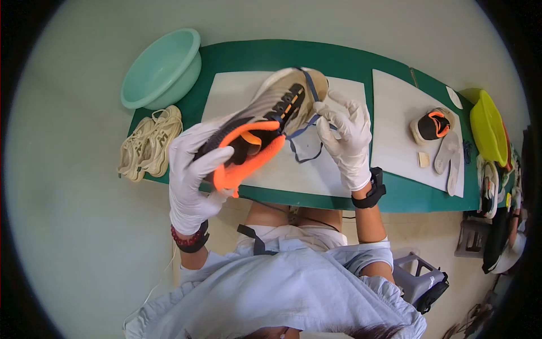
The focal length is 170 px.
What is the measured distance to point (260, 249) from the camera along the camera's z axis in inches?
17.25

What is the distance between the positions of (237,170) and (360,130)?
0.617 feet

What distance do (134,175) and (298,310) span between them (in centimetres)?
61.6

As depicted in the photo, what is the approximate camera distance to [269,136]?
0.755ft

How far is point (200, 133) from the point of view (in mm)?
201

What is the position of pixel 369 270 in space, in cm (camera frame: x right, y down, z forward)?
(20.1, 20.5, 26.3)

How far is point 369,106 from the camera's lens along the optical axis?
1.491 feet

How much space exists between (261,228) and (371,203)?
0.393 metres

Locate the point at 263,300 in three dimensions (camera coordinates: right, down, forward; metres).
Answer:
(-0.010, 0.191, 0.199)

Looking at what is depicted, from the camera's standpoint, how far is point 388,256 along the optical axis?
10.17 inches

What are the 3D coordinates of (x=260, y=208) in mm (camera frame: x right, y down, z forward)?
(-33, 137, 586)

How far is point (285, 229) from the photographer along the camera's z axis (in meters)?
0.571

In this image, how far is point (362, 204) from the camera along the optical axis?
298mm

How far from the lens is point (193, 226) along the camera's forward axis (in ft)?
0.749

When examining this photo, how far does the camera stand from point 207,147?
0.198m

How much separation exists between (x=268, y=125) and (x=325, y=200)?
1.019ft
